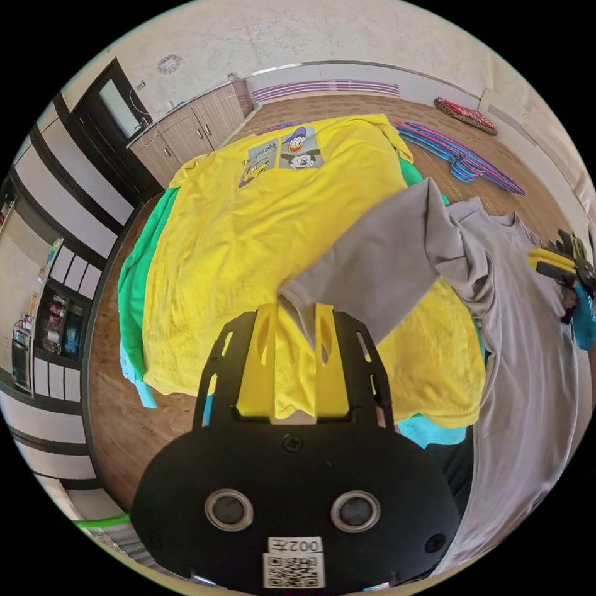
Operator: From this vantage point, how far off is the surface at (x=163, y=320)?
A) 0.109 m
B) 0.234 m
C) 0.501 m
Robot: B
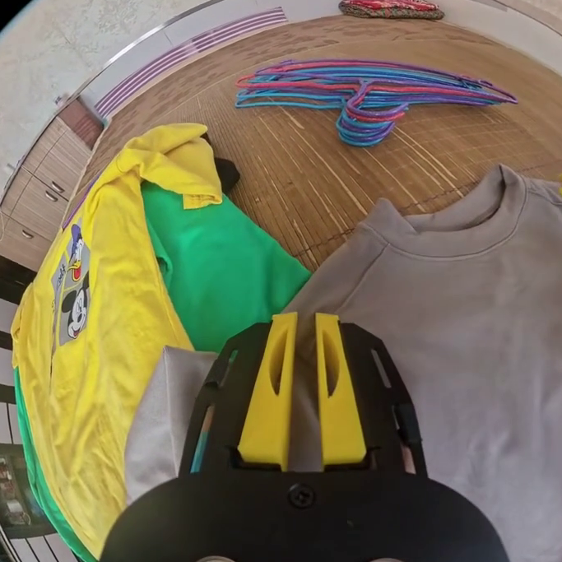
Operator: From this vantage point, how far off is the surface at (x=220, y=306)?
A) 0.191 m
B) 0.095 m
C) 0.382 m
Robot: A
